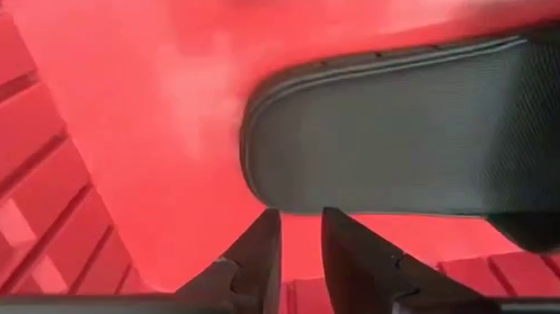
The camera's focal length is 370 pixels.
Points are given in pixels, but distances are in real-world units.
Can you measure the spot at pixel <326, 92> to the spot at pixel <97, 56>?
Answer: Roughly 10.8 centimeters in a straight line.
ok so the spot at pixel <326, 92> and the spot at pixel <134, 146>, which one is further away from the camera in this shot
Answer: It's the spot at pixel <134, 146>.
Could you estimate how far the spot at pixel <557, 12> is from the camera?
Answer: Roughly 17.1 centimeters.
How far does the spot at pixel <518, 65> lie from the point of view of this shot?
Answer: 15.7 centimeters from the camera.
Quick sanity check: the spot at pixel <33, 180> more than 8 centimeters out from the camera?
Answer: Yes
